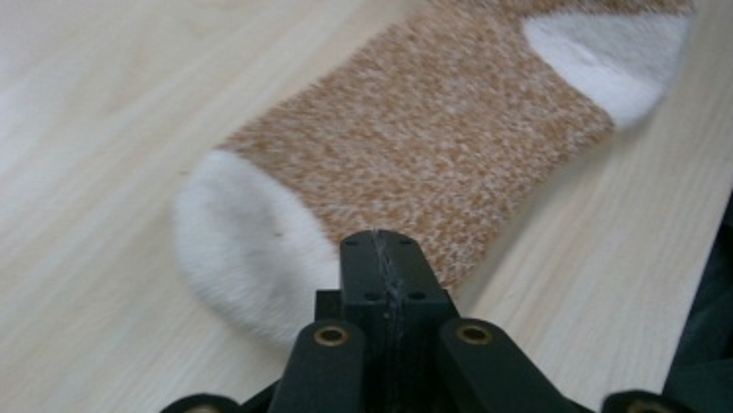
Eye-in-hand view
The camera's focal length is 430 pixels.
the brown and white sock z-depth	6.6 in
